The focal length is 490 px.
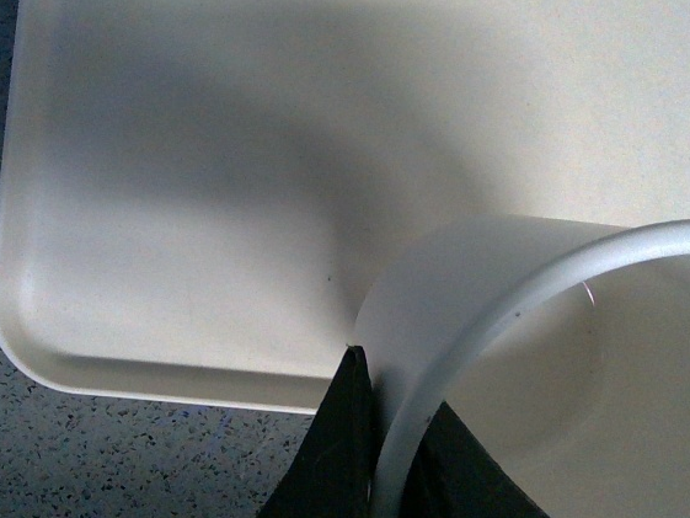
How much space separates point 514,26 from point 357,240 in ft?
0.34

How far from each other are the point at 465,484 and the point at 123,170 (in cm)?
15.2

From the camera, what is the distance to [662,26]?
0.20 metres

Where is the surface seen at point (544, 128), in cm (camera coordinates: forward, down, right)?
(18.8, -4.9, 7.5)

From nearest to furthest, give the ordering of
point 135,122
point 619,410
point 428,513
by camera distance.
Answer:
point 428,513 < point 619,410 < point 135,122

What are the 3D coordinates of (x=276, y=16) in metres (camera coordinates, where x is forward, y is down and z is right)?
(0.176, -0.088, -0.025)

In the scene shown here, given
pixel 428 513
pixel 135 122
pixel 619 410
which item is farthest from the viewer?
pixel 135 122

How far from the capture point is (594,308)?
0.16m

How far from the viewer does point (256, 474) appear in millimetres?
172

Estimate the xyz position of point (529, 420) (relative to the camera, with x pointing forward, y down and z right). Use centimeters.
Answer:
(16.3, 5.3, 6.1)

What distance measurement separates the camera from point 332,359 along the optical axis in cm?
17.5

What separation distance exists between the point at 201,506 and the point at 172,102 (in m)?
0.14

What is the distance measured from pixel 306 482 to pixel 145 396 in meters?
0.12

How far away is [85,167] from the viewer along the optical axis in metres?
0.17

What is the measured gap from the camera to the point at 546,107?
189mm

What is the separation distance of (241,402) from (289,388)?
17mm

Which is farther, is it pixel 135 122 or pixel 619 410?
pixel 135 122

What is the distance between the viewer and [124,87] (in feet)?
0.56

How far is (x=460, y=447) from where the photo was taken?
0.236 ft

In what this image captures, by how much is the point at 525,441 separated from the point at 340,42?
0.498 feet

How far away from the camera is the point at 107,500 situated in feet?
0.55

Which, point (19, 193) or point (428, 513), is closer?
point (428, 513)
